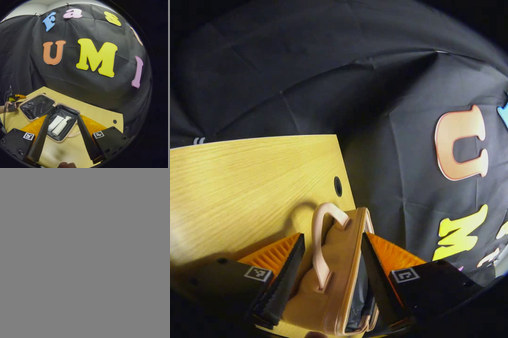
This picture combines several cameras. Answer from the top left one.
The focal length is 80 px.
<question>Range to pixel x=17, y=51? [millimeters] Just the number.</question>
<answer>601</answer>
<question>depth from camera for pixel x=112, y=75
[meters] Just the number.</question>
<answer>0.653</answer>
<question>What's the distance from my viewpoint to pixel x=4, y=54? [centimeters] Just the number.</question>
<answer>48.8</answer>
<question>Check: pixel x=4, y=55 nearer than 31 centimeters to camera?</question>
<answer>no</answer>
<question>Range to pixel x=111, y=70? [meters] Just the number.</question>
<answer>0.641</answer>
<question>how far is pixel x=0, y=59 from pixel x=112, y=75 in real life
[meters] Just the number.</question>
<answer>1.295</answer>
